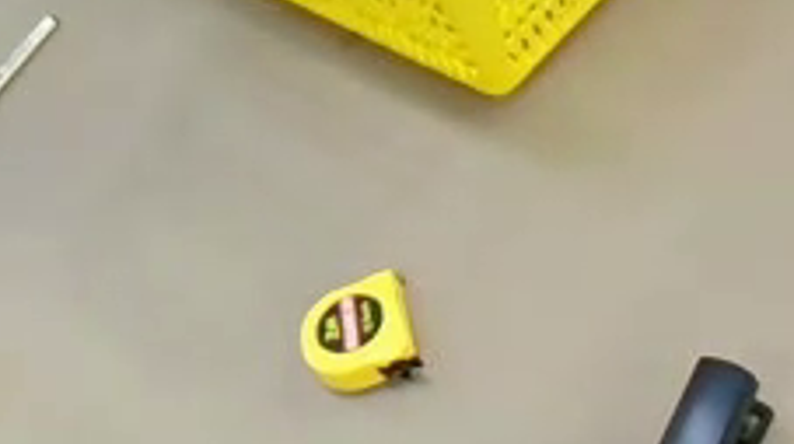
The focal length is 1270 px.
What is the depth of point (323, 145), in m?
0.795
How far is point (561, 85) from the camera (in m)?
0.760
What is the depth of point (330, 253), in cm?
73.5
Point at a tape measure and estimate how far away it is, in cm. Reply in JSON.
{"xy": [365, 333], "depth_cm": 66.5}
